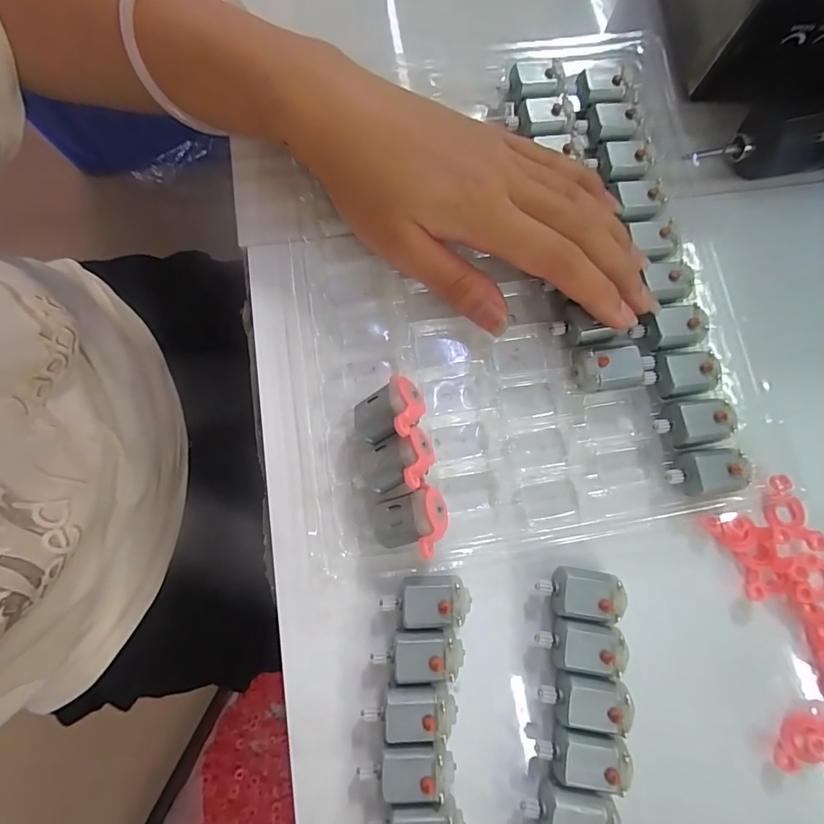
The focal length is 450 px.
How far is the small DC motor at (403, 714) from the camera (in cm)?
17.2
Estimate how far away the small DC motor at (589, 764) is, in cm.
17.1
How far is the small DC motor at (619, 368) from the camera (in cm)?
20.2
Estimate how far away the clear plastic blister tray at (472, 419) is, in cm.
20.5
